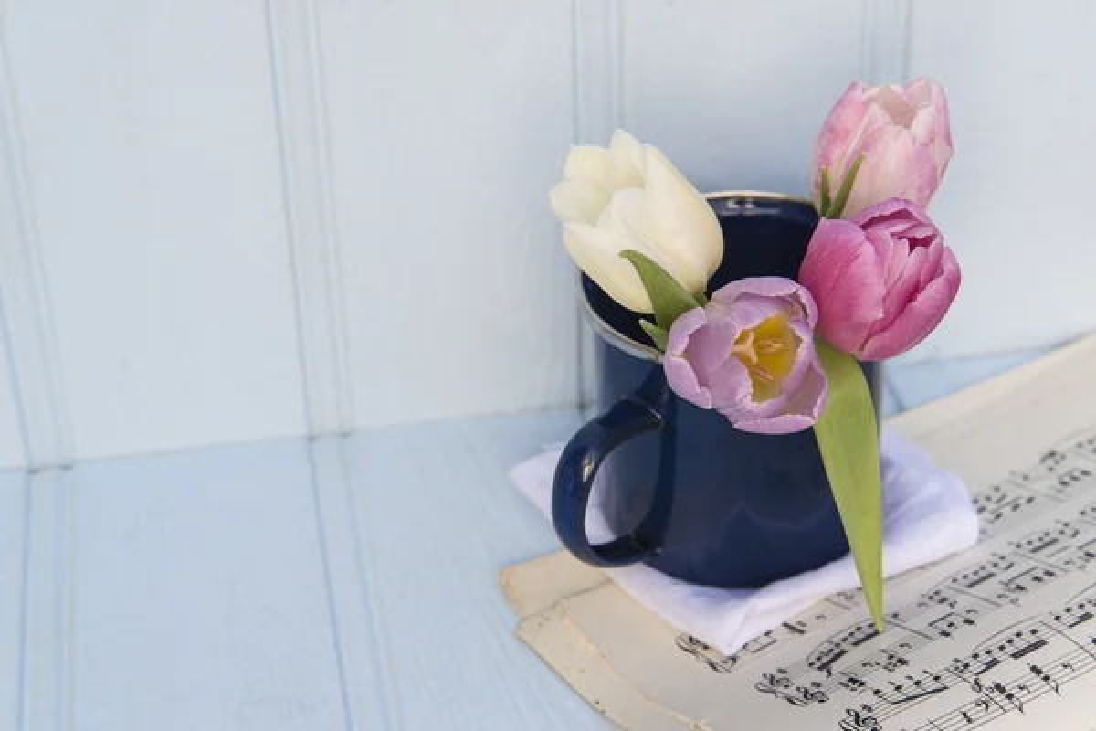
the green leaf at x=855, y=465 z-depth: 54 centimeters
nearer to lens (point x=638, y=395 / point x=1036, y=218): point x=638, y=395
the white tulip at x=634, y=218 vs point x=170, y=236 farther: point x=170, y=236
closest to lens, the blue ceramic mug at x=698, y=452 or point x=351, y=313: the blue ceramic mug at x=698, y=452
Euclidean distance point x=351, y=313 to the blue ceramic mug at x=698, y=452: 15 centimeters
the white cloth napkin at x=758, y=611 depth from viewpoint: 57 centimeters
